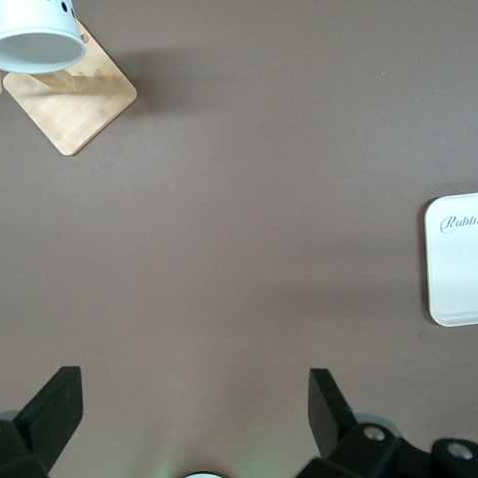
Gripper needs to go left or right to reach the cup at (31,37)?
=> left
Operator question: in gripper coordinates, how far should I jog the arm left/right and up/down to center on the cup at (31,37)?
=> Left: 16.4 cm and up: 23.5 cm.
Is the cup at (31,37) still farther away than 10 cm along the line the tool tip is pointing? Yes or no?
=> Yes.
